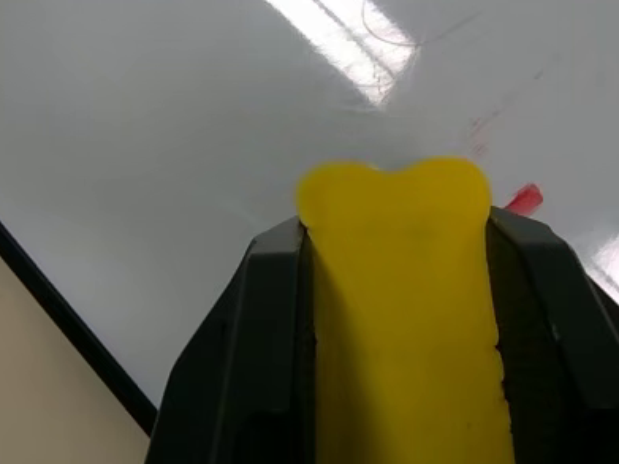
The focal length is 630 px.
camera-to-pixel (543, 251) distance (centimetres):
7.7
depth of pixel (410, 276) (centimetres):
8.8
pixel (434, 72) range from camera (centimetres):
11.7
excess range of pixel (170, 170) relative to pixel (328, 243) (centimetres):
3.6
